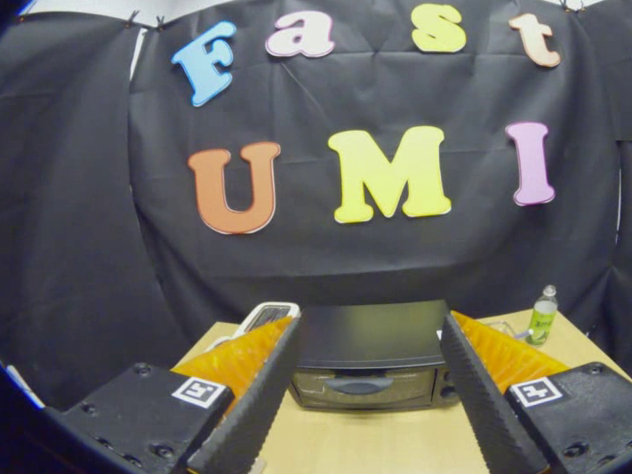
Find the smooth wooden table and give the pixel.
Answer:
[365, 462]

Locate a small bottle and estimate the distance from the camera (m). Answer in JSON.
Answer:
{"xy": [543, 316], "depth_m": 0.484}

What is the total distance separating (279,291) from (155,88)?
3.241 feet

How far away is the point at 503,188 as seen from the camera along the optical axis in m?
0.739

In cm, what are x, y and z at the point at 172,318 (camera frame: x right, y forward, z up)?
(-57.5, 96.8, -37.1)

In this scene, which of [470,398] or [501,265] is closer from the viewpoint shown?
[470,398]

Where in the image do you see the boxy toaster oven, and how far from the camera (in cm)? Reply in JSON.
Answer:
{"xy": [370, 360], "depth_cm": 43.5}

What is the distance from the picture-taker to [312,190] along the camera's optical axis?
84.5 cm

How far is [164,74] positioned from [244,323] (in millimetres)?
1048

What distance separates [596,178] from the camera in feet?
2.148

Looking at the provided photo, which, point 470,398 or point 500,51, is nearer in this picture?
point 470,398

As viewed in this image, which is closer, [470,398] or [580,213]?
[470,398]

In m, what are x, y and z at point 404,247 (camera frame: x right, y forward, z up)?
(0.262, 0.823, -0.039)

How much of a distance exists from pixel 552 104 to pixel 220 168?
3.878 feet

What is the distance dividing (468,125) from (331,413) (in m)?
0.982

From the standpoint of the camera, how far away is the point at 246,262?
0.893 metres

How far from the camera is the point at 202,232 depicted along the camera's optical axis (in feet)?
2.965

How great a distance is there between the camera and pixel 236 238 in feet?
2.920

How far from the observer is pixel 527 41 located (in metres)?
0.595

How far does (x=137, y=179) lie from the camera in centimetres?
88.0
